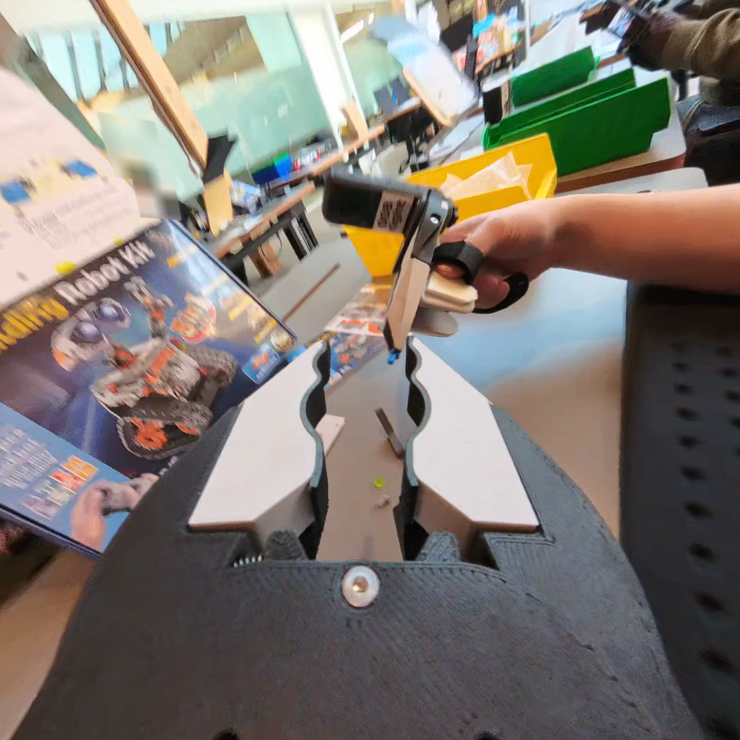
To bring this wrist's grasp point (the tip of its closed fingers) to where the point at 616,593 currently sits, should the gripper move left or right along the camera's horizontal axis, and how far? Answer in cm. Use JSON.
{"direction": "right", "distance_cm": 4.2}

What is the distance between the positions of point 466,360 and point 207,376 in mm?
302

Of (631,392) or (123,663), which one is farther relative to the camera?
(631,392)

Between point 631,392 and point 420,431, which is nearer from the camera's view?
point 420,431

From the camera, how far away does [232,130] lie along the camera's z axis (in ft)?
13.998

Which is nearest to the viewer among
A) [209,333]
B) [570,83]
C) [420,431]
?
[420,431]

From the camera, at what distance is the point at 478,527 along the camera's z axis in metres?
0.063

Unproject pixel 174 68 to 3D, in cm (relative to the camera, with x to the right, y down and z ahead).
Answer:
(-234.8, -361.7, 371.9)

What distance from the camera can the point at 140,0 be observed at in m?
3.226

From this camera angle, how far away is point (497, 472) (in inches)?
2.88

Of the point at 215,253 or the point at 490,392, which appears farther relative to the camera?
the point at 215,253

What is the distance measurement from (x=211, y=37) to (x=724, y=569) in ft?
20.274

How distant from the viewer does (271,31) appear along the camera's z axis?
14.802ft

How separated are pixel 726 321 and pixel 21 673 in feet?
2.099

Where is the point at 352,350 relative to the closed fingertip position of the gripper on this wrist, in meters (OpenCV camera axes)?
(-0.024, -0.012, 0.275)

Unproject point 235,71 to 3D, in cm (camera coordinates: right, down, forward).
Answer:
(-183.3, -407.8, 423.6)

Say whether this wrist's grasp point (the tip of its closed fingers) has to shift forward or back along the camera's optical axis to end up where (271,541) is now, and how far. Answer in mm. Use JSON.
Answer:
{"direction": "back", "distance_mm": 93}

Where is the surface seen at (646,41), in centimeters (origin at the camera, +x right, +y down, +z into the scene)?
(59.9, -71.1, 67.2)

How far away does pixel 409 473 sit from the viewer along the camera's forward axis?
0.239 feet

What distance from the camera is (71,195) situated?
0.388 metres

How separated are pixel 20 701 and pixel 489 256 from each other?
520mm

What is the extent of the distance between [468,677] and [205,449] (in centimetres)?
7.0

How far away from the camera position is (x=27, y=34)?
2689 millimetres

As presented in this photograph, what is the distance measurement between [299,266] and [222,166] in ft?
4.442

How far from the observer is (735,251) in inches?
8.66

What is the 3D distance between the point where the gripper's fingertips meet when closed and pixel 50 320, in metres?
0.340

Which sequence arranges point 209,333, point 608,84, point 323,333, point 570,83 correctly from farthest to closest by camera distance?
point 570,83 → point 608,84 → point 323,333 → point 209,333
